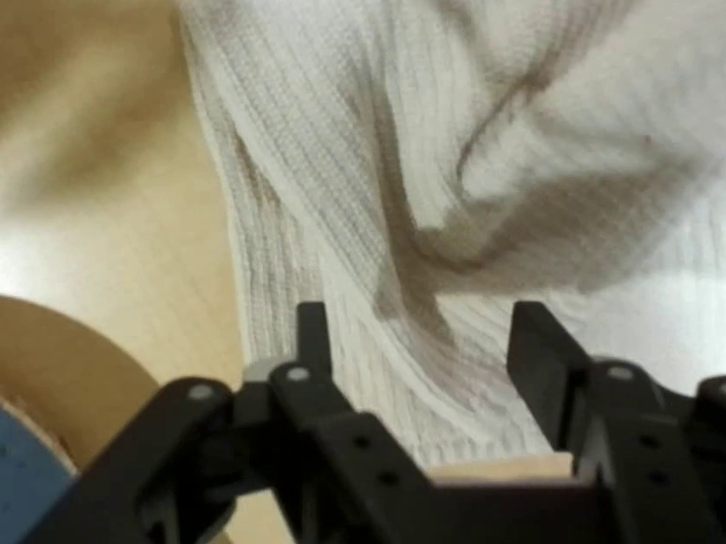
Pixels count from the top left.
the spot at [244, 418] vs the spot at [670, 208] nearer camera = spot at [244, 418]
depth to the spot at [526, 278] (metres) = 0.225
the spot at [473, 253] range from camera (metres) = 0.218
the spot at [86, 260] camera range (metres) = 0.222
